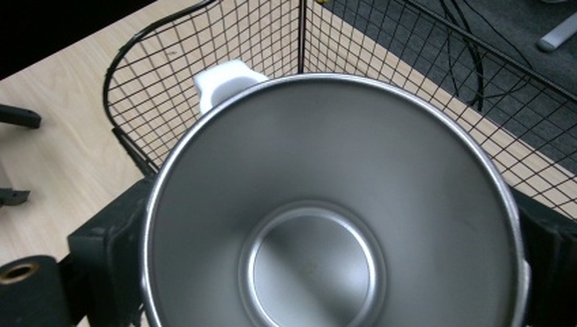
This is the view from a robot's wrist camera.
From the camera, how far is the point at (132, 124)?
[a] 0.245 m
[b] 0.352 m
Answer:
[b] 0.352 m
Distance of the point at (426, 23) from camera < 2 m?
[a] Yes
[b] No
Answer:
[a] Yes
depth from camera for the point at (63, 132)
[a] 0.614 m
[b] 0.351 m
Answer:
[b] 0.351 m
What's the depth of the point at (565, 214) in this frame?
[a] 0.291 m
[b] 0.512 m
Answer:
[a] 0.291 m
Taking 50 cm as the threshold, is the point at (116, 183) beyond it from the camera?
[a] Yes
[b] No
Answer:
[b] No
